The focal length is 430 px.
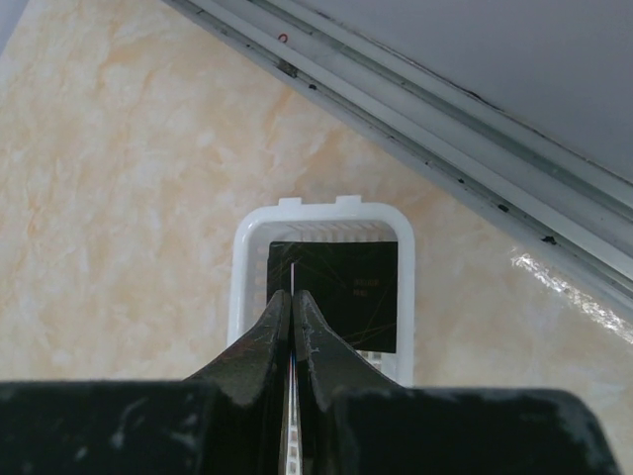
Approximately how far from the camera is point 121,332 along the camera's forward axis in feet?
1.103

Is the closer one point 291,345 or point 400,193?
point 291,345

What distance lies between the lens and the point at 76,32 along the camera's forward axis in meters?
0.396

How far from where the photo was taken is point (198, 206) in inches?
12.58

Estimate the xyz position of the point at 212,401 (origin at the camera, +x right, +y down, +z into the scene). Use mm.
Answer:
(-9, 13, 34)

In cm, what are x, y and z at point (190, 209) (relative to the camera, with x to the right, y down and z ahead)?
(-9.6, -2.1, 32.2)

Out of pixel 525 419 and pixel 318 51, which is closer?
pixel 525 419

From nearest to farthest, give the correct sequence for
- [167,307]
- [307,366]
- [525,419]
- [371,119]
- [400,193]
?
[525,419], [307,366], [400,193], [371,119], [167,307]

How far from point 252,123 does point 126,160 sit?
0.406 ft

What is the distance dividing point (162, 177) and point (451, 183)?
217 millimetres

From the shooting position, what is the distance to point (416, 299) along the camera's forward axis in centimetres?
25.1

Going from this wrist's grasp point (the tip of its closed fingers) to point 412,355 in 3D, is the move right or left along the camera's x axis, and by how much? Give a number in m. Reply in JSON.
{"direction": "right", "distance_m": 0.060}

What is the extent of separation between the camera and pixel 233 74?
0.320 metres

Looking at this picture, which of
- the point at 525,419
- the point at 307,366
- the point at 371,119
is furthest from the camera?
the point at 371,119

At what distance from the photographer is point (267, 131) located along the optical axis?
0.302m

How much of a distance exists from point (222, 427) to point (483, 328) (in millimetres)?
222

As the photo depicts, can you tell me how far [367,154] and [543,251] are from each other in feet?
0.378

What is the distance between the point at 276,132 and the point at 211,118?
0.060 metres

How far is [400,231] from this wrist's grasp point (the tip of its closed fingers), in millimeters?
94

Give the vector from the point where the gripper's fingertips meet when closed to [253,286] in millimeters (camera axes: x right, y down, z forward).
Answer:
(-30, 8, 108)

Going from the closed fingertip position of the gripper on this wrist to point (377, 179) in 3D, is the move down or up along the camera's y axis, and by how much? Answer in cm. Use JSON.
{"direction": "up", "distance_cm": 5.7}

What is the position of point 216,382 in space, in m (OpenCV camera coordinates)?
(-0.017, 0.025, 0.073)

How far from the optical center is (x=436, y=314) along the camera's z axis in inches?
9.66

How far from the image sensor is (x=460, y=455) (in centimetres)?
3.0

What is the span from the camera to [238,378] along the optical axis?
76 millimetres

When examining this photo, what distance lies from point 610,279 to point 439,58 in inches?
7.19

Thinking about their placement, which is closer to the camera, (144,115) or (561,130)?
(561,130)
